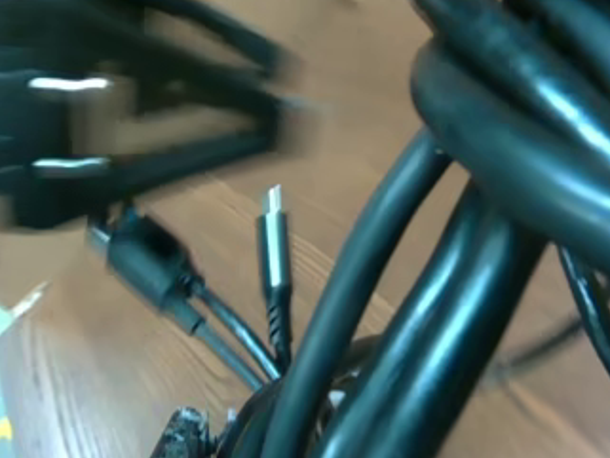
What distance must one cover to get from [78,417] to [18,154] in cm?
64.2

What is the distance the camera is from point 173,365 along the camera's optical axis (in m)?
0.691

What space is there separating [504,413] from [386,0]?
693 millimetres

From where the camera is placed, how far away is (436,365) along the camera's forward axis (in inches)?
2.75

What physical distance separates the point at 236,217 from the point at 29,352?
374 millimetres

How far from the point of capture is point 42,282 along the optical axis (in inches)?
38.79

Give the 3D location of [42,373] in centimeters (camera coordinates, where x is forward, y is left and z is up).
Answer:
(82.5, 36.1, -19.9)

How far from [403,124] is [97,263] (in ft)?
1.673

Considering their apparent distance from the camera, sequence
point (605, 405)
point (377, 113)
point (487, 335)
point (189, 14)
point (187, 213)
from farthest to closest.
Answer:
point (187, 213) → point (377, 113) → point (605, 405) → point (189, 14) → point (487, 335)

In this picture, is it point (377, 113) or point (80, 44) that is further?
point (377, 113)

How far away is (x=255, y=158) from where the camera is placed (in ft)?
0.583

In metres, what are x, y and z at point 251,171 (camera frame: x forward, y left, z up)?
(0.875, 0.077, 0.081)

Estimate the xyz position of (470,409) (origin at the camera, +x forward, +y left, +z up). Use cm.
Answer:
(48.0, -12.5, -13.7)

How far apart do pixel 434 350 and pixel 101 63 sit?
0.124 meters

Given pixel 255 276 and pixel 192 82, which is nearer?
pixel 192 82

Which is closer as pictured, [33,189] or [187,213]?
[33,189]

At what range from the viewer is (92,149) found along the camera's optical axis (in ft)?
0.537

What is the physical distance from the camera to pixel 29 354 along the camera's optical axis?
873mm

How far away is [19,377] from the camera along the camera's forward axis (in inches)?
33.36

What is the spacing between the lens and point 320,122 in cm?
86.3

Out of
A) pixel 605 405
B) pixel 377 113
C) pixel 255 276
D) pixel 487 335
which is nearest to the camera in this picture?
pixel 487 335

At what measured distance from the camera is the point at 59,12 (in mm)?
148

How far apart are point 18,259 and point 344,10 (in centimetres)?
67.9
